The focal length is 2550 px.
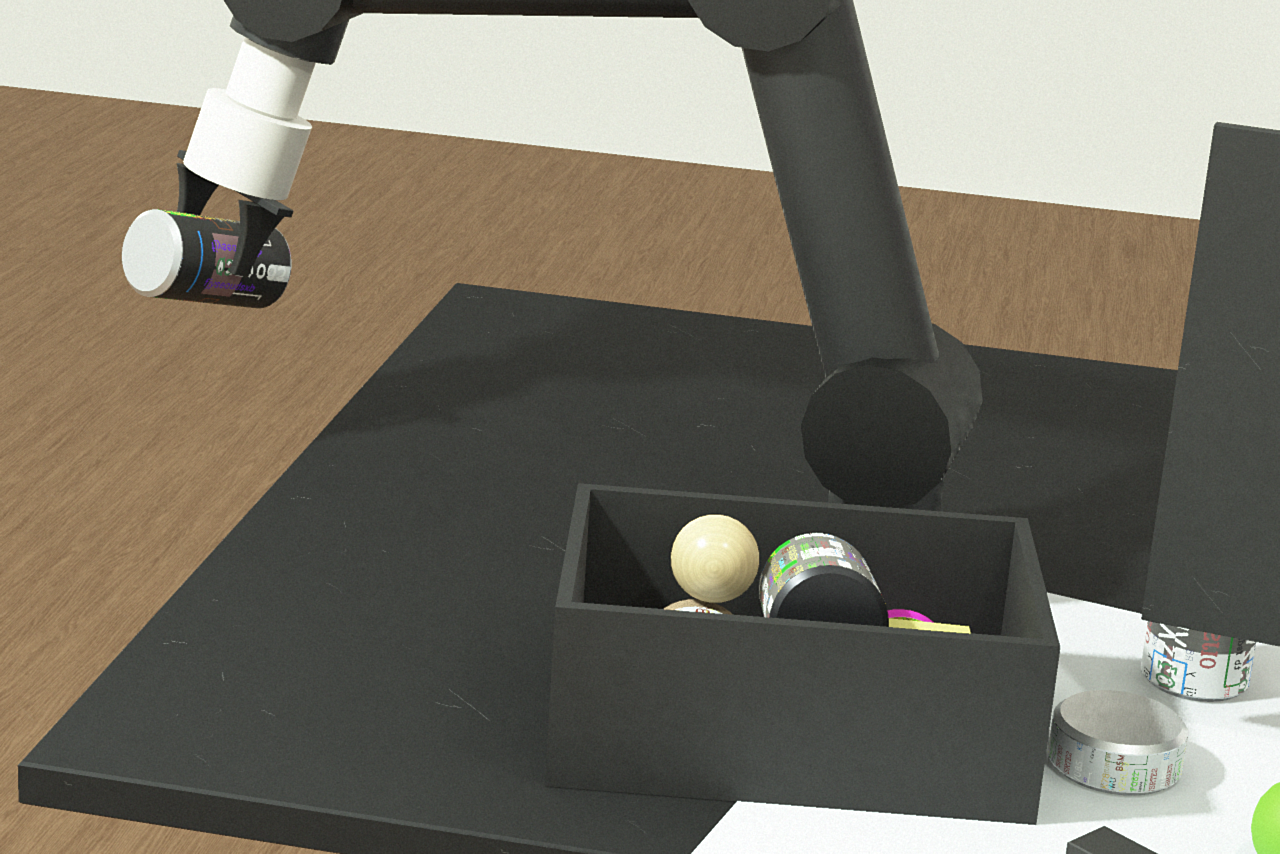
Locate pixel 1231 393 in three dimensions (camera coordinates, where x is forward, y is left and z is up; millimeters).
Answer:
(1577, -366, 21)

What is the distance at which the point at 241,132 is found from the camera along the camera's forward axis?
6.225 feet

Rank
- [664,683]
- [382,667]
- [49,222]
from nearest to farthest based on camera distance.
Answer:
[664,683]
[382,667]
[49,222]

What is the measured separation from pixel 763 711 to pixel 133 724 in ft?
1.303

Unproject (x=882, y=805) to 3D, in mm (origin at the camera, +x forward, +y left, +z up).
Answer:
(1548, -147, -230)

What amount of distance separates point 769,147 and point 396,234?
3.736m

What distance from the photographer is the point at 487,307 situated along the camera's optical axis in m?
2.433

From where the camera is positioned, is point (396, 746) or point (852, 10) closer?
point (396, 746)

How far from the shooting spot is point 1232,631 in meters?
1.626

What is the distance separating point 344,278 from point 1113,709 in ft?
11.985

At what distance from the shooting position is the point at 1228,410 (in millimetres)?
1581

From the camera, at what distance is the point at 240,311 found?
16.054 ft

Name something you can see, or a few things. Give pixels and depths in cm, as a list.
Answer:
- can [1117,742]: 158.2 cm

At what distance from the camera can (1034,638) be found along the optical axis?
1.514 m

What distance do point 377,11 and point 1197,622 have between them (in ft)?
2.438

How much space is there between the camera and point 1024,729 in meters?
1.526

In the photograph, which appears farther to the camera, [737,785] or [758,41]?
[758,41]

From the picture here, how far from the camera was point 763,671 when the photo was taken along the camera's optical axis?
4.988 ft
